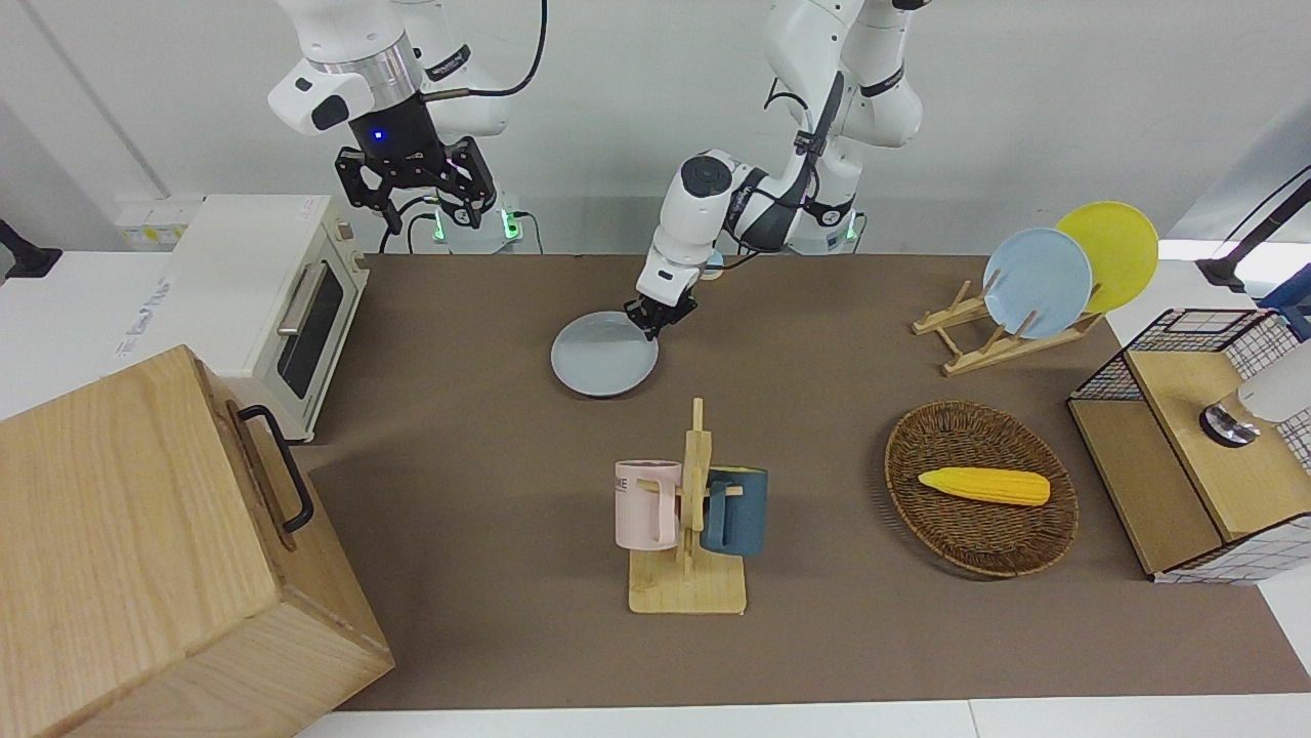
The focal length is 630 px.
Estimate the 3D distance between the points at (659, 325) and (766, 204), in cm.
29.0
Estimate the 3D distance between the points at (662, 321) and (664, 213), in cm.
23.8
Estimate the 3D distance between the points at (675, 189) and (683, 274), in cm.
13.0
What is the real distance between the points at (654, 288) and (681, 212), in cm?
11.9
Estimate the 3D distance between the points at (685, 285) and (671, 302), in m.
0.034
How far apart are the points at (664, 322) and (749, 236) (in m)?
0.231
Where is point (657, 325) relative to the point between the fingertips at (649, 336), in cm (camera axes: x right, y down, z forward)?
1.3, -1.8, -3.5
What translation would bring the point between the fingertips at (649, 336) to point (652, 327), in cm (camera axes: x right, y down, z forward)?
0.6, -1.3, -4.5
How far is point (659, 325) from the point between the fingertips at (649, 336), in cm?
4.8
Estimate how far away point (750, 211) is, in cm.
88.7
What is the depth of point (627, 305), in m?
1.021
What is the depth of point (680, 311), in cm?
106.5
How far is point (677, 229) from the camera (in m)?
0.858
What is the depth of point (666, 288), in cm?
90.2
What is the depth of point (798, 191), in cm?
87.8
